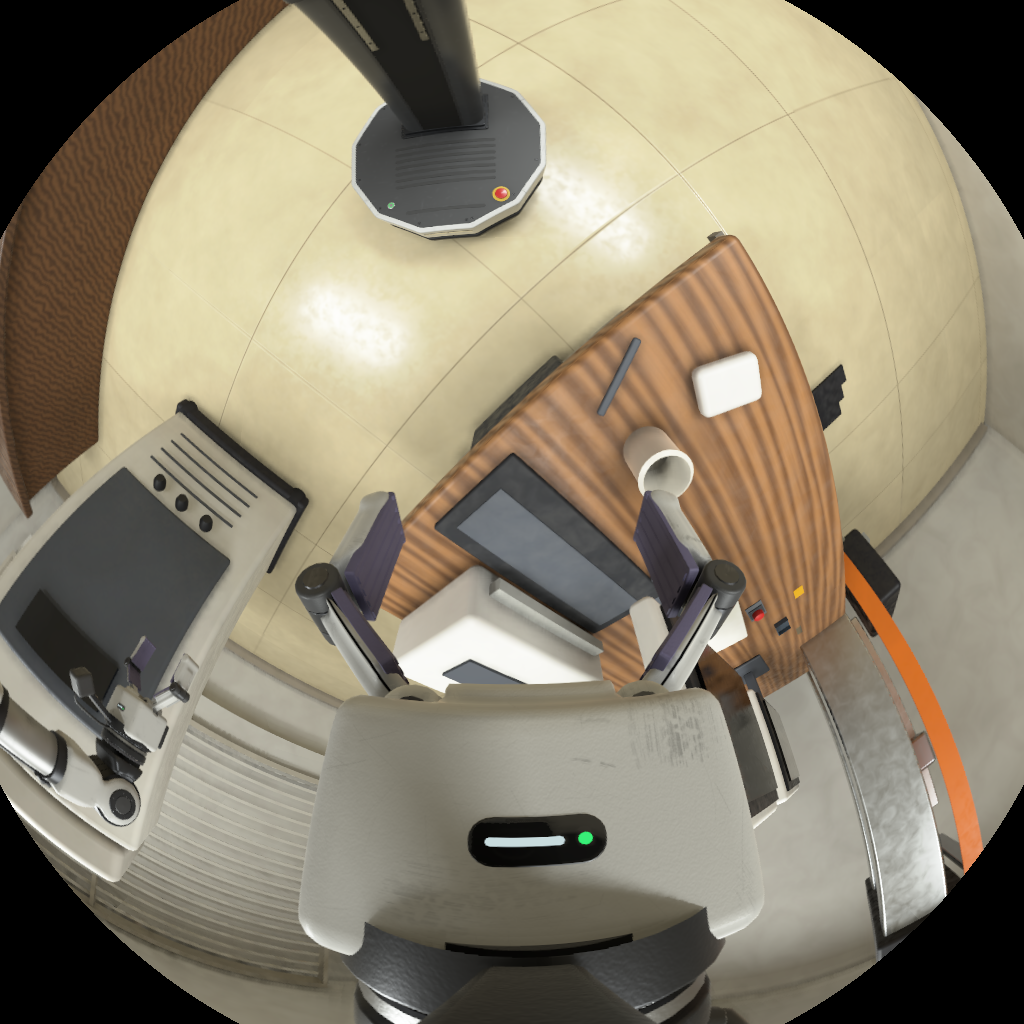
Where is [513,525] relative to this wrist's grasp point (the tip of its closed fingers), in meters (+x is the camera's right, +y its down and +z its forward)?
(-0.001, 0.024, 0.511)

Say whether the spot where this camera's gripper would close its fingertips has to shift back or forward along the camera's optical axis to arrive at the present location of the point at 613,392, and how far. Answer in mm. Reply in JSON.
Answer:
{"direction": "forward", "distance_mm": 370}

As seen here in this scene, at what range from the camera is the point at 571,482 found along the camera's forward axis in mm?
618

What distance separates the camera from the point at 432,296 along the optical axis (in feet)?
3.428

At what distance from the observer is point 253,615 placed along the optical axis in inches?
86.77

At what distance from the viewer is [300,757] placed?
224.4 cm

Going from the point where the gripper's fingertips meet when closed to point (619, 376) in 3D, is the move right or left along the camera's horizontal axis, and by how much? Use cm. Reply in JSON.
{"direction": "right", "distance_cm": 16.1}

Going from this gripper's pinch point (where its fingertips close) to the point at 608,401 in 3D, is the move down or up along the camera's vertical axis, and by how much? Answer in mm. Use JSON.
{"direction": "up", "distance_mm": 174}

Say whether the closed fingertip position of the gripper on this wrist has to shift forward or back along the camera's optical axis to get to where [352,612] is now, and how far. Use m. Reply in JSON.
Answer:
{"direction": "back", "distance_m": 0.054}

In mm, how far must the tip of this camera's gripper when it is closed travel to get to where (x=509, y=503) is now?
482

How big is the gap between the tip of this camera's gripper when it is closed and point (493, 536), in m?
0.530

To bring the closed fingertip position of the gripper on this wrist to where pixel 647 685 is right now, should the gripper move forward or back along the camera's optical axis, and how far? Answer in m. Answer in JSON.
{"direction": "back", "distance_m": 0.071}

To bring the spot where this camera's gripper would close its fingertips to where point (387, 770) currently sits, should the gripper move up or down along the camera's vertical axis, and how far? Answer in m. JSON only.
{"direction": "down", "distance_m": 0.038}

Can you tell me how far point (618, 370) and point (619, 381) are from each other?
1.7 cm

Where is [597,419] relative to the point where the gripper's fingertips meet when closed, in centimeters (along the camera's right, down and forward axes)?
(13.6, -15.2, 41.0)

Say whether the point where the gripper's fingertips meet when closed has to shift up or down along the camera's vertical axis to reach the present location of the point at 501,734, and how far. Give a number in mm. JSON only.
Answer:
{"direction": "down", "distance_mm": 33}

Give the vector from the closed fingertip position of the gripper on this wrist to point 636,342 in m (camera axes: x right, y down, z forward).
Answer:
(0.183, -0.254, 0.321)

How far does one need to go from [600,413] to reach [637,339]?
0.436 feet

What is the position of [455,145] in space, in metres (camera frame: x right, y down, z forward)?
(-0.152, -0.988, 0.560)
